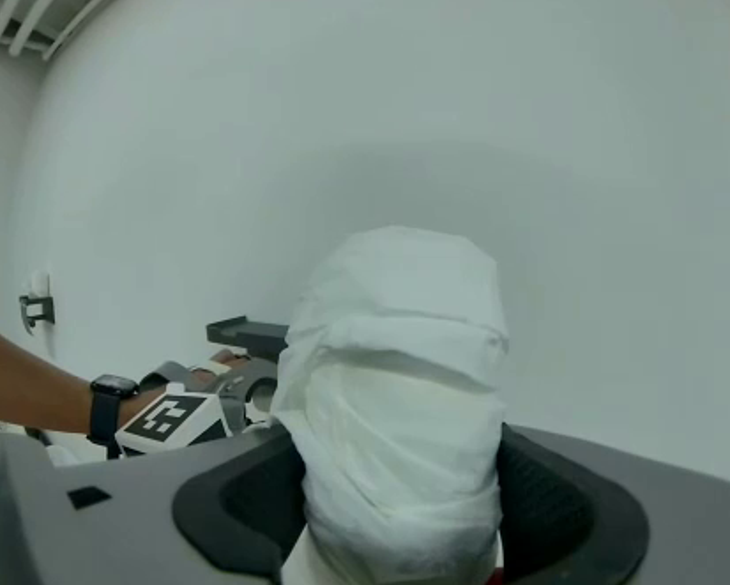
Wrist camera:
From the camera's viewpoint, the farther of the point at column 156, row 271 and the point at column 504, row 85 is the point at column 156, row 271.
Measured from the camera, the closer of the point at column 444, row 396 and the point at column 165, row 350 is the point at column 444, row 396.
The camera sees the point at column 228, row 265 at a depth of 0.406 metres.
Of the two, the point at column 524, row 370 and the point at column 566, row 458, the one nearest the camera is the point at column 566, row 458.
